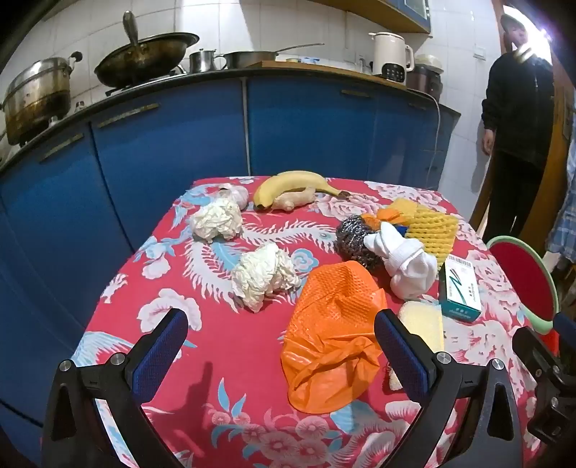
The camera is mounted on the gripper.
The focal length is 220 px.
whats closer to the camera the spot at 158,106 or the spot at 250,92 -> spot at 158,106
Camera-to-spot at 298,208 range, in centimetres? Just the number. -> 34.5
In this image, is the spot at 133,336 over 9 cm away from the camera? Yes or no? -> yes
